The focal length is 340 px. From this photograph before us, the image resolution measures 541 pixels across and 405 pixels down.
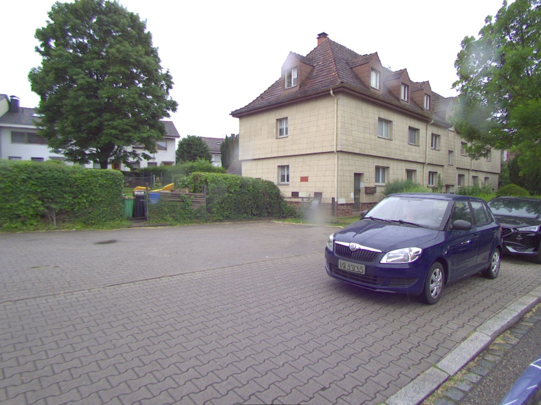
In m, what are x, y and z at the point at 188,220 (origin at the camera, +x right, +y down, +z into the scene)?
(-3.39, 0.73, 13.84)

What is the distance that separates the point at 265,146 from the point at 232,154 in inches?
646

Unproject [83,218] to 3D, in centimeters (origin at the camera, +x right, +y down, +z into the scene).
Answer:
(-630, 51, 1131)

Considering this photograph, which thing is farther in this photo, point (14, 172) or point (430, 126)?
point (430, 126)

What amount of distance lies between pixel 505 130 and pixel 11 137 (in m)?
44.0

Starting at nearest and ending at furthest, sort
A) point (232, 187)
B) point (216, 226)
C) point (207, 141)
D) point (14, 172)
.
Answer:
point (14, 172) → point (216, 226) → point (232, 187) → point (207, 141)

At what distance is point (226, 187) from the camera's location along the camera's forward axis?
1530 cm

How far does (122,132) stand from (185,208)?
15.1m

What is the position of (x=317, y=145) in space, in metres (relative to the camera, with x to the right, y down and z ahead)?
(2.46, -2.83, 17.37)

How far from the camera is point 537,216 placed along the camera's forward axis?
795 cm

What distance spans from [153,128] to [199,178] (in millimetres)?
18047

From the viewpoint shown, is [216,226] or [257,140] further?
[257,140]

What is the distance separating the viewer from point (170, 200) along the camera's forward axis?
1344 centimetres

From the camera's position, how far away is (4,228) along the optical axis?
9843mm

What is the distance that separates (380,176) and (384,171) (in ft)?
2.20

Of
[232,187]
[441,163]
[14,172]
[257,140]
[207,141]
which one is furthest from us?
[207,141]

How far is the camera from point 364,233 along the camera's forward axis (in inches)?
186

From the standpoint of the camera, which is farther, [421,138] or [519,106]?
[421,138]

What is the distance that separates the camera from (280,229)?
41.8ft

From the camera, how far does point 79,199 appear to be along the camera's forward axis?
37.0 feet

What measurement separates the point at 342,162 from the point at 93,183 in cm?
1104

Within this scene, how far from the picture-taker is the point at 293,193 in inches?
743

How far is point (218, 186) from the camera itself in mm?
15065
